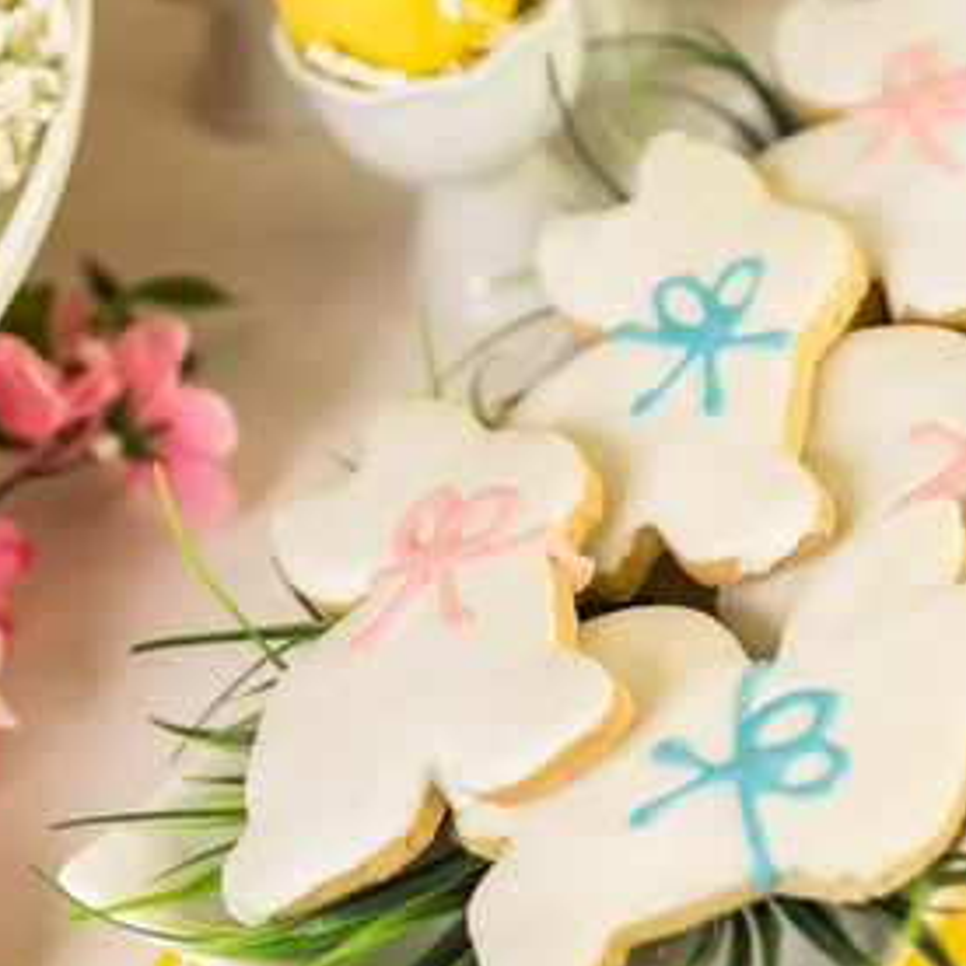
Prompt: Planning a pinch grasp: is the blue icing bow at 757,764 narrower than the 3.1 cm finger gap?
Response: no

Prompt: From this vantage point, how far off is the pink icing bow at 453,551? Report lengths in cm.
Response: approx. 64.8 cm

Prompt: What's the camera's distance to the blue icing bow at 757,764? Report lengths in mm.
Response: approx. 593 mm

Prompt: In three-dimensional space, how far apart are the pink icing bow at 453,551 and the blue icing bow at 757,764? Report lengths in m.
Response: approx. 0.089 m

